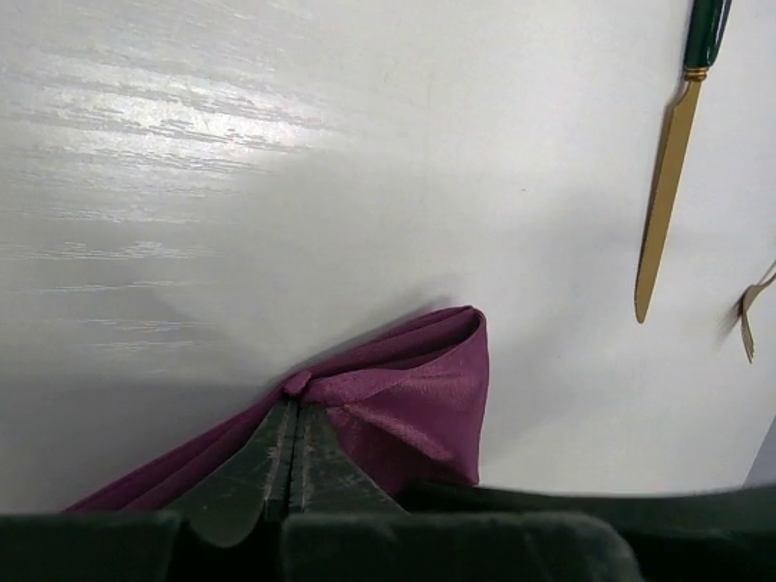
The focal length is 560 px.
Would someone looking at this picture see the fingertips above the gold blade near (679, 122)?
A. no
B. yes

A. no

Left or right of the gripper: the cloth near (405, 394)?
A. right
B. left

A. right

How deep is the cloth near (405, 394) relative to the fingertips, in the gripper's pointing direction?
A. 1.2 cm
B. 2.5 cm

A. 1.2 cm

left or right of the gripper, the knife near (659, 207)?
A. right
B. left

A. right

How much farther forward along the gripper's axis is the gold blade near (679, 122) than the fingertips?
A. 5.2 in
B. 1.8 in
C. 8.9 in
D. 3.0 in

A. 5.2 in

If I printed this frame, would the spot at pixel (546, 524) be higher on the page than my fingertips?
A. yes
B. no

B. no

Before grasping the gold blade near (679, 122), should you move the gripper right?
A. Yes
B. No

A. Yes

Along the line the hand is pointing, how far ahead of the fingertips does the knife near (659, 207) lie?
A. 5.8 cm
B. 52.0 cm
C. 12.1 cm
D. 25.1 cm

C. 12.1 cm

